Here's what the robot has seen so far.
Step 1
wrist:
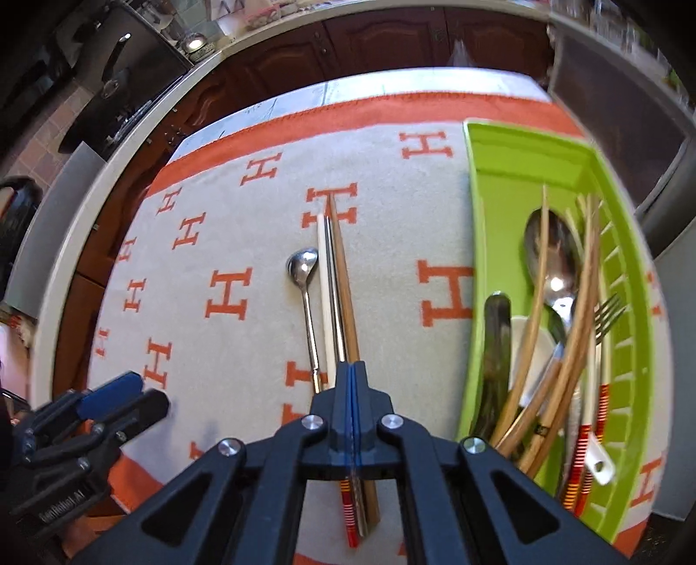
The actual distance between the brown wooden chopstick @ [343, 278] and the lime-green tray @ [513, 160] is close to 17 cm.
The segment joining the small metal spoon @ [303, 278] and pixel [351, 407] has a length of 12 cm.
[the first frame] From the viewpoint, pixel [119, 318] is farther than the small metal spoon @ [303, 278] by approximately 6 cm.
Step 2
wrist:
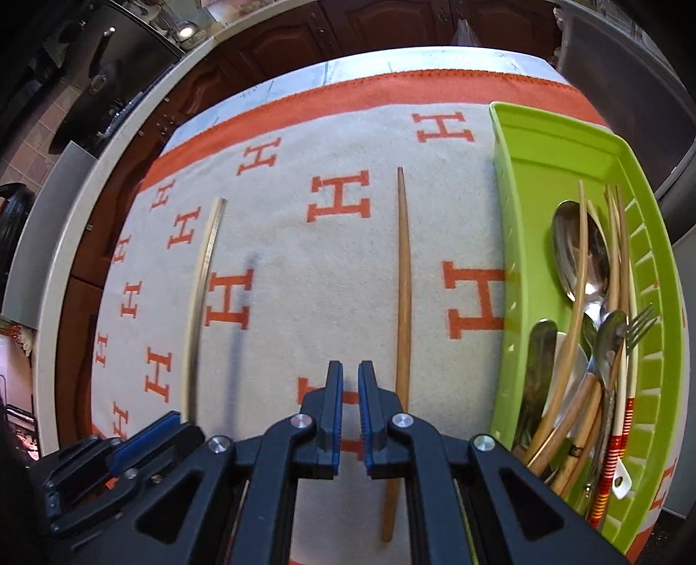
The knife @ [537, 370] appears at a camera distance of 8 cm.
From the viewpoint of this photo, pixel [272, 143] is 23 cm away.
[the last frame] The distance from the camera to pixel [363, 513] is 12 cm.
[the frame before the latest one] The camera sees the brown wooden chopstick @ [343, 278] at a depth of 18 cm.
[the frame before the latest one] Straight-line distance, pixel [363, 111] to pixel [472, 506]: 34 cm.
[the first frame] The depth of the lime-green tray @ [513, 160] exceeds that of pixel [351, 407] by 7 cm.
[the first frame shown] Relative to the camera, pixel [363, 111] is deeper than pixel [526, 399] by 14 cm.
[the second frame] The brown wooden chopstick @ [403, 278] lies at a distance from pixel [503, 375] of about 8 cm.
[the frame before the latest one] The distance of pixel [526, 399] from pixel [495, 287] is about 7 cm.
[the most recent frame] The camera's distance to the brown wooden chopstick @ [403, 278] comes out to 15 cm.
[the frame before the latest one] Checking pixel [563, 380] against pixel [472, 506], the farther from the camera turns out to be pixel [563, 380].
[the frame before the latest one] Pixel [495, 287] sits 15 cm from the camera.
